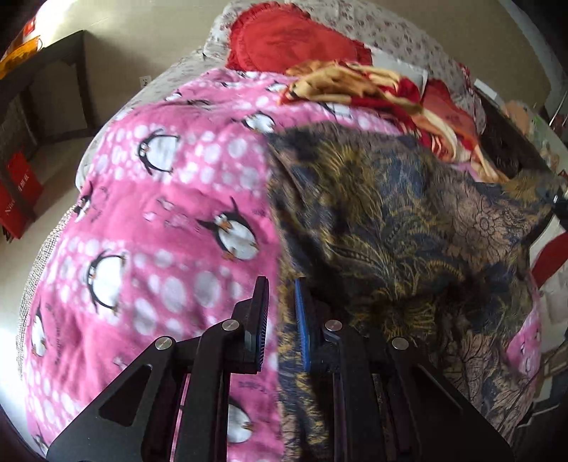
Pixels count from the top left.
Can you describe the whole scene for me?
A pink blanket printed with penguins and pale spots is spread over what looks like a bed or couch, with a dark patterned garment lying across it. Behind them are a red cushion-like item and an orange and cream patterned cloth. A black gripper is in the foreground, and part of a dark piece of furniture stands at the left.

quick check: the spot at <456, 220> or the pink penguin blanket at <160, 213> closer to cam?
The pink penguin blanket at <160, 213>, by the look of it.

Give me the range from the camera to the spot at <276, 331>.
Roughly 14.1 cm from the viewpoint.

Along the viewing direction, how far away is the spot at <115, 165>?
Looks like 18.8 cm.

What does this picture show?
A dark patterned piece of clothing is draped over a pink blanket with penguins and spots, with a black gripper reaching in from the bottom.

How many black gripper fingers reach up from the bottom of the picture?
There are two black gripper fingers.

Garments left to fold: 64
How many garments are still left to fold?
There are 64 garments left to fold.

